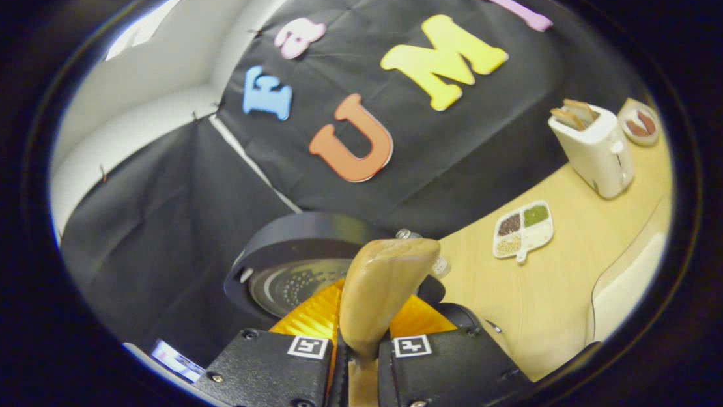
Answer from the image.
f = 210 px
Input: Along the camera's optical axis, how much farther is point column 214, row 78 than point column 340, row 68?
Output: About 632 millimeters
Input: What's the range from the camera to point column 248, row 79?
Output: About 832 millimeters
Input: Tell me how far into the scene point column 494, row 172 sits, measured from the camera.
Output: About 610 millimeters
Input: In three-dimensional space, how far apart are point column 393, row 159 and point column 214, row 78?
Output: About 1994 millimeters
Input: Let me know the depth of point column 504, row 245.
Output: About 433 millimeters
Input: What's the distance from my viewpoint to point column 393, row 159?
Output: About 747 millimeters
